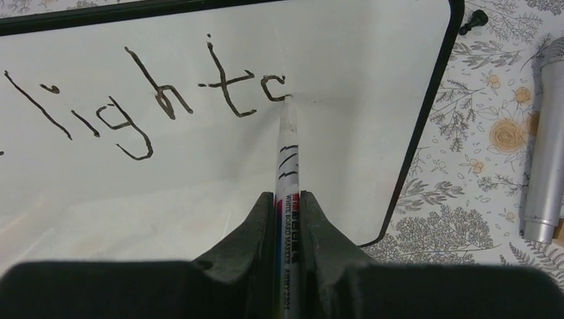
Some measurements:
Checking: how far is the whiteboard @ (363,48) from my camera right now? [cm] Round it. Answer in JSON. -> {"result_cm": 16}
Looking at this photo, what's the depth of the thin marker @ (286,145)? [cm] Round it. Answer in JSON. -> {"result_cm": 16}
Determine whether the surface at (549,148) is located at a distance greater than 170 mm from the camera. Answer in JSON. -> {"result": true}
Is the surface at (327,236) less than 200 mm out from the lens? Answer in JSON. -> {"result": true}
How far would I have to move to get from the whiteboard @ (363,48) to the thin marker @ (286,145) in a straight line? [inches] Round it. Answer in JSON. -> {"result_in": 2}
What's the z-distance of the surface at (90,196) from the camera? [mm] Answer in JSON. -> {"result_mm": 253}
